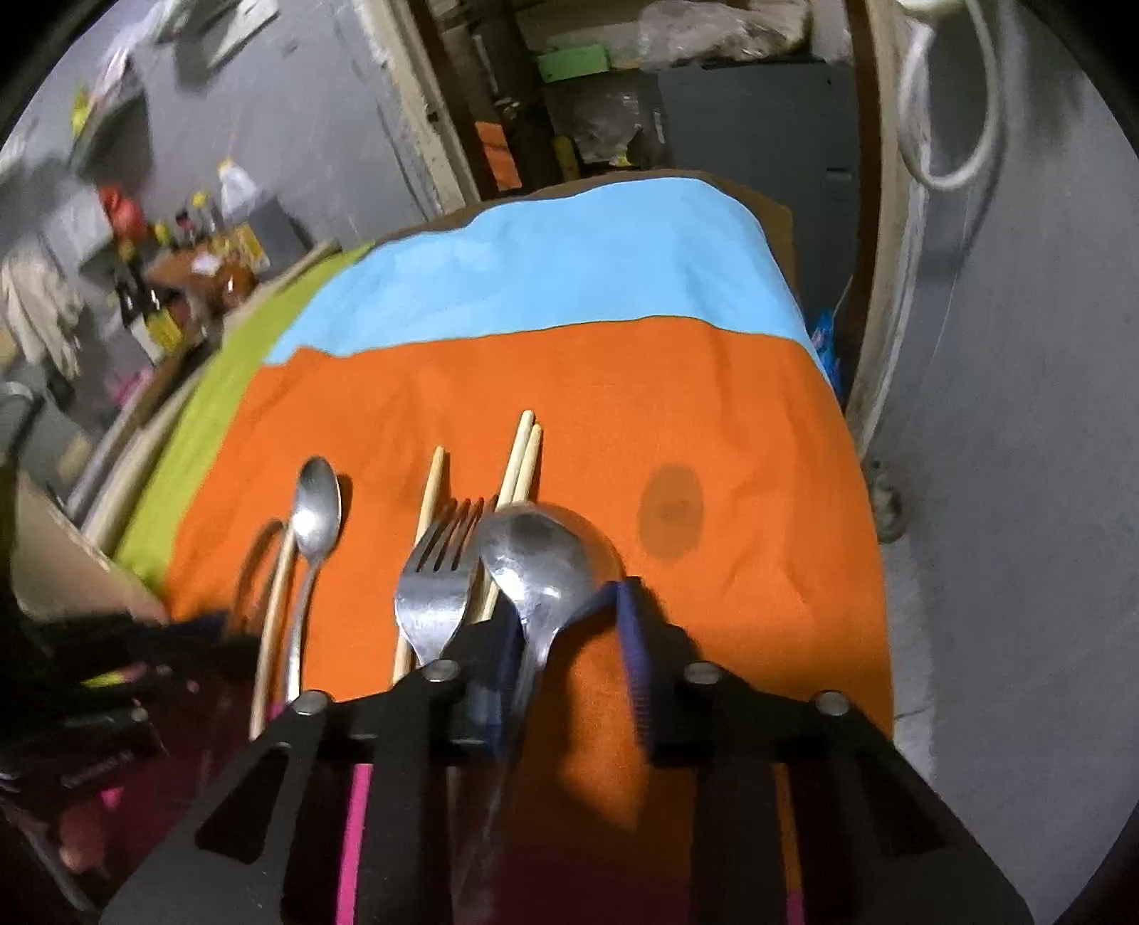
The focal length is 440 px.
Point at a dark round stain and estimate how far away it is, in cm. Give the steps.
Location: (670, 518)
Edge pixels: (638, 512), (702, 512)
Apparent size = 702 - 638 = 64 px
Actual size ≈ 2.0 cm
Depth = focal length × actual size / apparent size = 440 × 2.0 / 64 = 13.8 cm
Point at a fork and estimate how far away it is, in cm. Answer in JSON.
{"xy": [436, 579], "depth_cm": 12.5}
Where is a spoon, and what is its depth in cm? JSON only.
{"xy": [314, 521], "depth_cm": 15.8}
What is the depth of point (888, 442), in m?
0.793
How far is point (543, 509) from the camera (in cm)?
12.6
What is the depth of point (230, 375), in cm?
29.8
